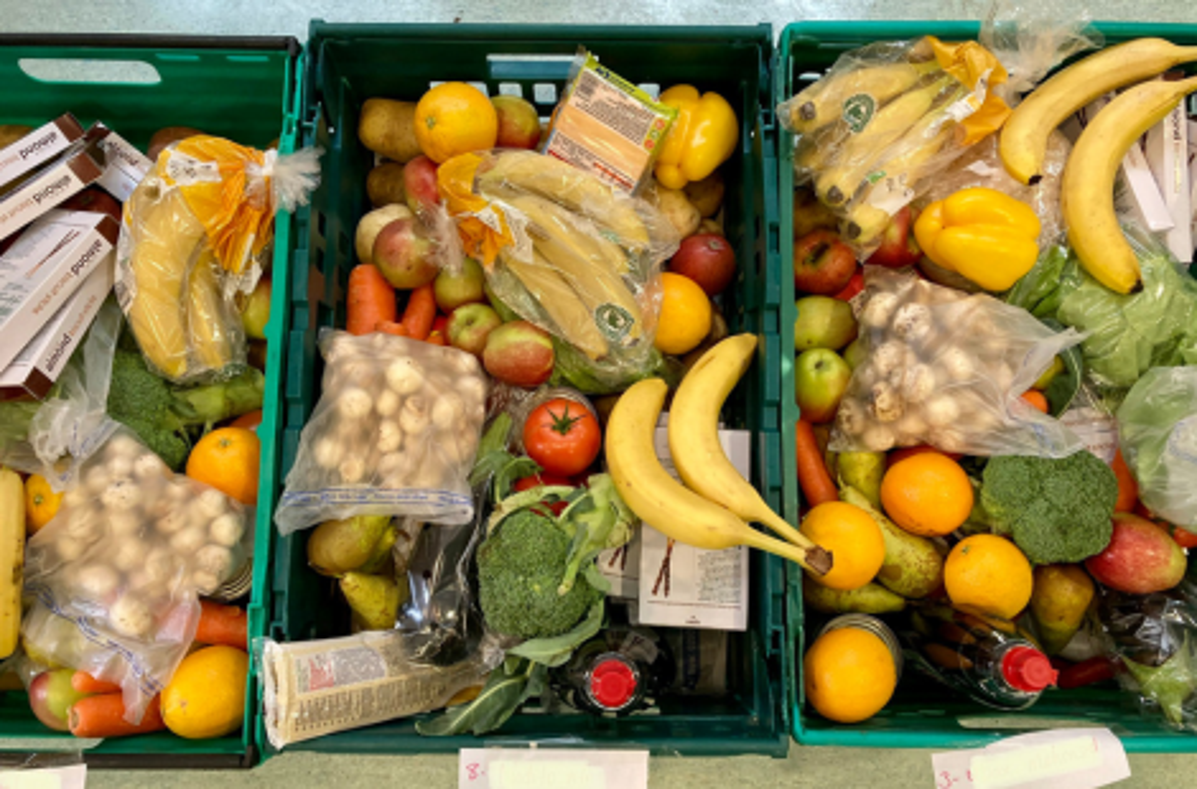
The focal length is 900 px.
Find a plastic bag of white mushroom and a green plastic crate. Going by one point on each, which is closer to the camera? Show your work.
Plastic bag of white mushroom: at (128, 568), depth ≈ 70.1 cm
Green plastic crate: at (750, 311), depth ≈ 78.1 cm
Depths: 70.1 < 78.1
Answer: plastic bag of white mushroom
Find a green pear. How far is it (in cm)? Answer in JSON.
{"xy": [902, 553], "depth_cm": 72.2}
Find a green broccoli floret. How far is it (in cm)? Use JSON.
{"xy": [174, 405], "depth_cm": 76.2}
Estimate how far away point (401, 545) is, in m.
0.73
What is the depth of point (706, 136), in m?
0.78
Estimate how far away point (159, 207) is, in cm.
72.9
